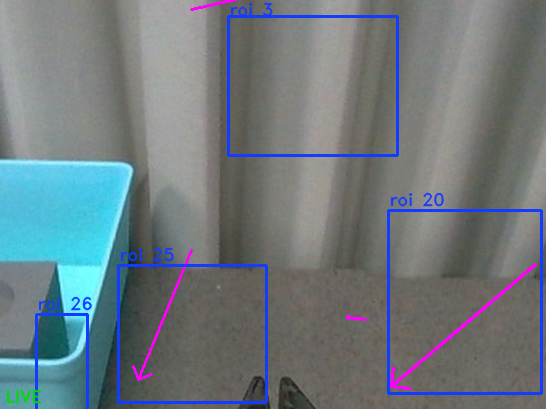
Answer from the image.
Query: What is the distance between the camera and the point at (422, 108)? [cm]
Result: 57.1
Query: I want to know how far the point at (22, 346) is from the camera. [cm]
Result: 35.2
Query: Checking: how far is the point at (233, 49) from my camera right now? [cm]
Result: 52.2
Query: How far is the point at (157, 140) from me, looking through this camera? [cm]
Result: 53.5
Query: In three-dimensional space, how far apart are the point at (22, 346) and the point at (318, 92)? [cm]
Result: 30.1
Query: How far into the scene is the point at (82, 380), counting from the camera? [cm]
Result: 33.5
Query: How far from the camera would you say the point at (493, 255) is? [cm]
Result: 64.3
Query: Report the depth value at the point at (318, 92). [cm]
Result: 52.7
